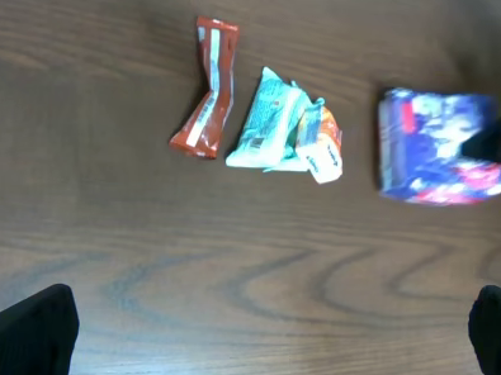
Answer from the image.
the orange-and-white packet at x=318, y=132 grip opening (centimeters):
4.7
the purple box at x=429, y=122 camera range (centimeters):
47.8
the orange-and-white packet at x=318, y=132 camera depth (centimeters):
43.2
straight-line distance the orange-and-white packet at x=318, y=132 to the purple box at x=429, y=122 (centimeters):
14.2
